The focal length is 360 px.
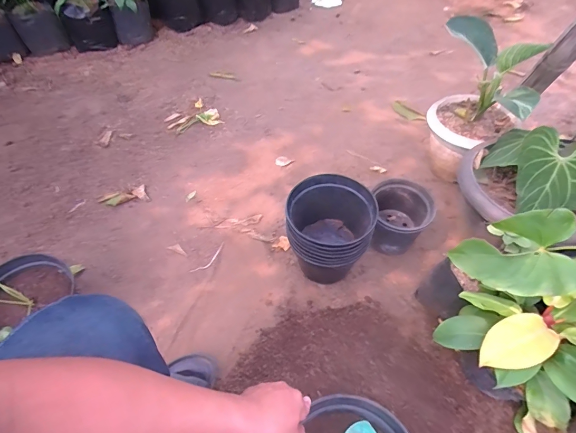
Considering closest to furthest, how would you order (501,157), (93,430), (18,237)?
(93,430)
(501,157)
(18,237)

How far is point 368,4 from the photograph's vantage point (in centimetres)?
150.7

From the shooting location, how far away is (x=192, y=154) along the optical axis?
1017mm

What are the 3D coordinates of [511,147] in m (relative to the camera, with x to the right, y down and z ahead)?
(0.448, -0.139, 0.715)

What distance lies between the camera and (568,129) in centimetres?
111.3

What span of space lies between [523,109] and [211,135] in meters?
0.782

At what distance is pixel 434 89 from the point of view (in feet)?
3.875

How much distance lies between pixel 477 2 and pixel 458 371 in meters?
1.576

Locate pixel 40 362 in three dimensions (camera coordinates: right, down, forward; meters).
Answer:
(-0.182, 0.107, 0.263)

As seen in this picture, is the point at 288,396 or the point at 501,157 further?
the point at 501,157

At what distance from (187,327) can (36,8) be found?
1340 millimetres

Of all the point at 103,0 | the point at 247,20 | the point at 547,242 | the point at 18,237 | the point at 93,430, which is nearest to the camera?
the point at 93,430

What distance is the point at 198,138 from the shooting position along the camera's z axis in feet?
3.480

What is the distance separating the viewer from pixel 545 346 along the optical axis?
1.674ft

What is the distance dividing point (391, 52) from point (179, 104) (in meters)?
0.778

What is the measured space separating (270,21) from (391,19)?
1.612ft

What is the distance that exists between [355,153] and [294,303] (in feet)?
1.580

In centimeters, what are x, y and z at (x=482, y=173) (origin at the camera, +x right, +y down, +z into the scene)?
(41.2, -9.1, 75.7)

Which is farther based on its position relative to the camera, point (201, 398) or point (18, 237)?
point (18, 237)

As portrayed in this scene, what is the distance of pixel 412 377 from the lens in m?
0.631

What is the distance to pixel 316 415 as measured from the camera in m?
0.477

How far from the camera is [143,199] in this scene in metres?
0.930
